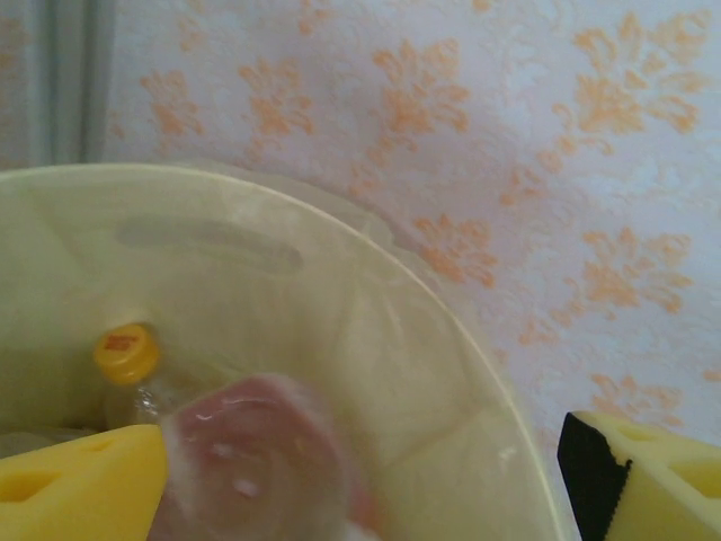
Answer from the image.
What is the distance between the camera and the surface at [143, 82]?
12 in
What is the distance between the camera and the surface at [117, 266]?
8 in
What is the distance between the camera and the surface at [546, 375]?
11 in
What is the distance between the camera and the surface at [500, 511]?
7 in
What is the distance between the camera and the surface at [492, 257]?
10 in
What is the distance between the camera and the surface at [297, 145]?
11 in
